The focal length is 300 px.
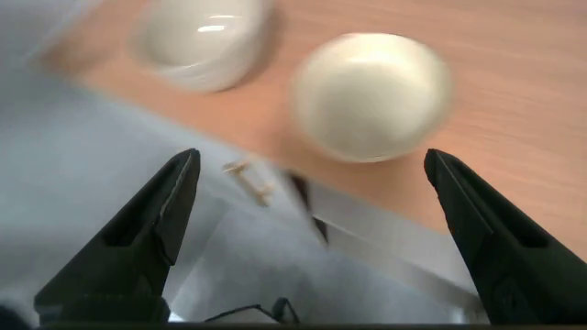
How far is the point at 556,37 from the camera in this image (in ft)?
0.941

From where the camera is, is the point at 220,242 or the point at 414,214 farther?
the point at 220,242

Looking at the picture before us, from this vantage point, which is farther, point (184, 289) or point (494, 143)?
point (184, 289)

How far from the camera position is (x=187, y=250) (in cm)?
102.6

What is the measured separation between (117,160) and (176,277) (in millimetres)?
523

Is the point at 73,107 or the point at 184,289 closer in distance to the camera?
the point at 73,107

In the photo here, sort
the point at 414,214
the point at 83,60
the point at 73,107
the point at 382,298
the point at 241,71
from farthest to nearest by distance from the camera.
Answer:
the point at 382,298 → the point at 73,107 → the point at 83,60 → the point at 241,71 → the point at 414,214

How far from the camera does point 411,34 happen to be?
1.062 ft

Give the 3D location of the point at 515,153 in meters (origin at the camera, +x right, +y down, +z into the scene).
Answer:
(0.176, -0.008, 0.238)

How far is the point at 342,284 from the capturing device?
3.059 feet

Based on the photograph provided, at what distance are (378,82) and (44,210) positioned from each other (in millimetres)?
668

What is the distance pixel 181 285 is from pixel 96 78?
884mm

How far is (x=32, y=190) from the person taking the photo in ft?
1.818

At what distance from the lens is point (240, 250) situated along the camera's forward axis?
106.5cm

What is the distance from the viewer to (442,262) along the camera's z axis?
502 mm

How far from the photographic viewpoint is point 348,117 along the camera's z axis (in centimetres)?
28.3

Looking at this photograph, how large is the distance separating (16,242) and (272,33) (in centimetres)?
62.6

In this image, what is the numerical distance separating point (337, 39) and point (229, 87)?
13.3cm

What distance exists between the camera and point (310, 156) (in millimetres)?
270

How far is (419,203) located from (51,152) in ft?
2.080

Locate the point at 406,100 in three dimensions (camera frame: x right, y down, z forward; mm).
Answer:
(105, -58, 279)

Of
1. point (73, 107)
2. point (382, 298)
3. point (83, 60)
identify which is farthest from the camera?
point (382, 298)

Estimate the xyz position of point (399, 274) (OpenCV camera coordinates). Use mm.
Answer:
(284, 298, 803)
